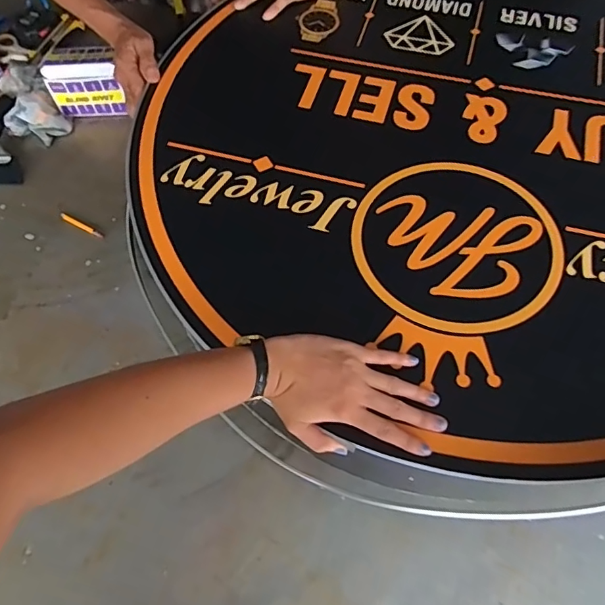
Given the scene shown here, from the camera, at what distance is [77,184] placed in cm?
82.7

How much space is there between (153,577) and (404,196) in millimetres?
526

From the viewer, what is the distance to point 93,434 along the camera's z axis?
1.003 feet

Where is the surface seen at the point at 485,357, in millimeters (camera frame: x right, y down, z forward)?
(185, 55, 495)

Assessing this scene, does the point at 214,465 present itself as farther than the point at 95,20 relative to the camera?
No

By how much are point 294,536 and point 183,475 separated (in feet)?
0.497

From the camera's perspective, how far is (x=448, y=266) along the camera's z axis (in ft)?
1.816

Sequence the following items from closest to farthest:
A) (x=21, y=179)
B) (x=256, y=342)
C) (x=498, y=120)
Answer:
1. (x=256, y=342)
2. (x=498, y=120)
3. (x=21, y=179)

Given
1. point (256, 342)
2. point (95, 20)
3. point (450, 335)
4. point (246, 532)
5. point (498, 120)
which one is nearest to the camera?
point (256, 342)

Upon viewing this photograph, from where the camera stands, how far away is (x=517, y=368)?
56.6 centimetres

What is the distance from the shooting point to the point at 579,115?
2.172ft

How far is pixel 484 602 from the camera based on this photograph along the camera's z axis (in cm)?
52.9

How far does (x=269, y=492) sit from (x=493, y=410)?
27.9 centimetres

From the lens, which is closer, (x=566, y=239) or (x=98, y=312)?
(x=566, y=239)

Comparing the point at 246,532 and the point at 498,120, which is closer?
the point at 246,532

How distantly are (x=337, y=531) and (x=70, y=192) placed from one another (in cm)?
67.0

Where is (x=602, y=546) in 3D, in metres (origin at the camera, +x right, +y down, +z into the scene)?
(0.335, 0.273, 0.548)

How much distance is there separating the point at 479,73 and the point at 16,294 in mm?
748

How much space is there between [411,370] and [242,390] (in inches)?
7.01

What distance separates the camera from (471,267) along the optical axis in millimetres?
551

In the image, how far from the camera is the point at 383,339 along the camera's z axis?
20.05 inches

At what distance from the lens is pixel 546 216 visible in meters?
0.582

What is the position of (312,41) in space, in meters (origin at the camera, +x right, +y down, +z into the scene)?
(0.015, -0.398, 0.747)
